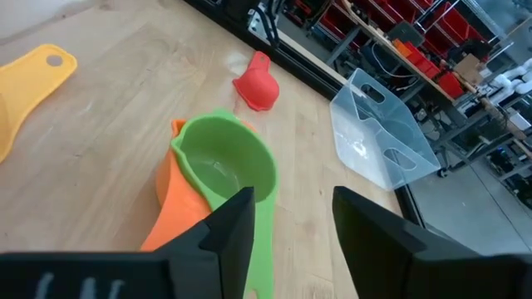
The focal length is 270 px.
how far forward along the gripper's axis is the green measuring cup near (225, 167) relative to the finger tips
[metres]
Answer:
Approximately 0.111 metres
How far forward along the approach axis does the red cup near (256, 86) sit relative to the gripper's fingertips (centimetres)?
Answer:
Approximately 25.3 centimetres
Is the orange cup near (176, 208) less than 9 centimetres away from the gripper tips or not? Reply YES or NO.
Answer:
YES
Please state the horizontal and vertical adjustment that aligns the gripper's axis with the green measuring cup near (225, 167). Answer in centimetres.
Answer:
4.5 centimetres to the left; 3.6 centimetres down
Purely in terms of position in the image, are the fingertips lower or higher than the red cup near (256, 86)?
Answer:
Lower
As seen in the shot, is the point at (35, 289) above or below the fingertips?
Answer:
Below
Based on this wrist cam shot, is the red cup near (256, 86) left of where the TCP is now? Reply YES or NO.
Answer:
YES
